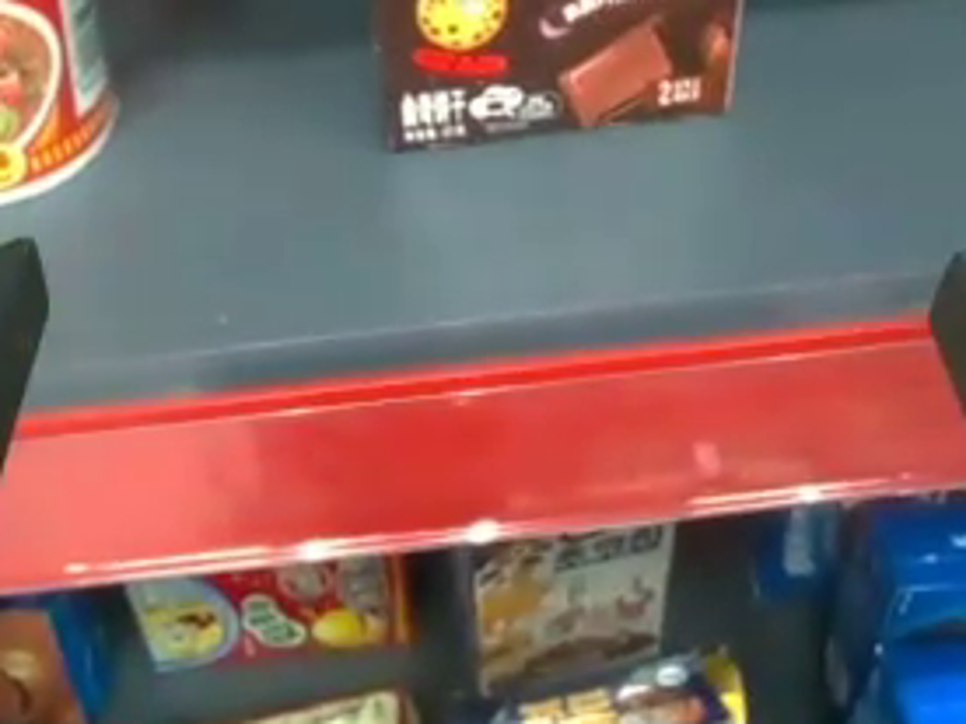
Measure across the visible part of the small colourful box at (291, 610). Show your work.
Actual span: about 13.9 cm
Edge pixels: (141, 627), (406, 598)
Span in the image = sqrt((406 - 141)^2 + (627 - 598)^2) = 267 px
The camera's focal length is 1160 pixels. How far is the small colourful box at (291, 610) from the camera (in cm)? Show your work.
Distance = focal length * actual span / span in the image = 1160 * 13.9 / 267 = 60.4 cm
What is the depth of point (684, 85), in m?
0.299
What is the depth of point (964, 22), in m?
0.337
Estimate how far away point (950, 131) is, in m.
0.297
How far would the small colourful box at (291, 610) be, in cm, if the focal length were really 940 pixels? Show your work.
Distance = focal length * actual span / span in the image = 940 * 13.9 / 267 = 48.9 cm
